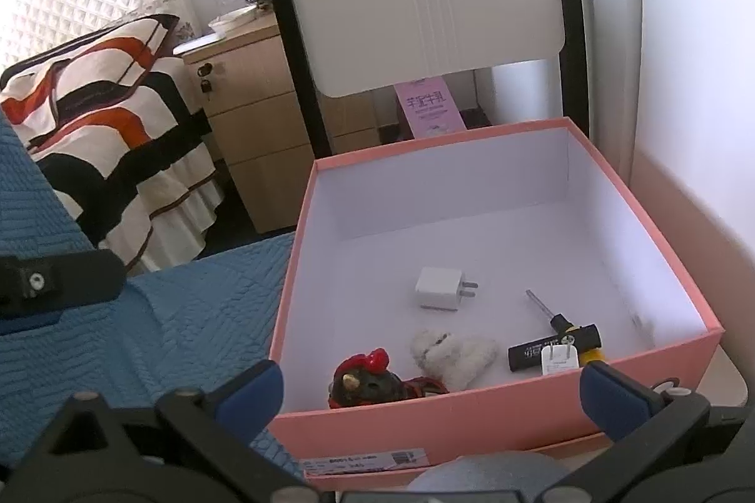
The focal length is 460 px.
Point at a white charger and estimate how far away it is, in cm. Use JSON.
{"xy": [440, 289], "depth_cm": 45.9}
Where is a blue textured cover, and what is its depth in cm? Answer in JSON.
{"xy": [197, 323], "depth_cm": 51.7}
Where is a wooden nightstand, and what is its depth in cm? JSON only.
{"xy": [253, 108], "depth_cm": 101.7}
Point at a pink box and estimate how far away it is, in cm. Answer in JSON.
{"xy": [523, 207], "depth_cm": 57.5}
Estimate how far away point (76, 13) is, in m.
0.950
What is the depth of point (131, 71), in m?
0.883
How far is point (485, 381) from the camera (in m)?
0.402
